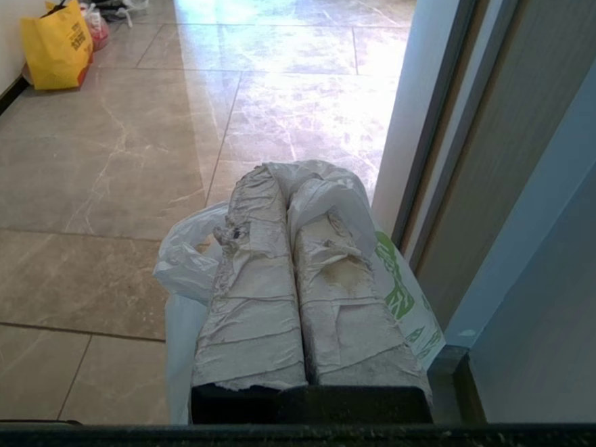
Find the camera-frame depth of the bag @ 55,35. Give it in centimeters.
Maybe 142.9 centimeters.

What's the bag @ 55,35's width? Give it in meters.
Close to 0.243 meters.

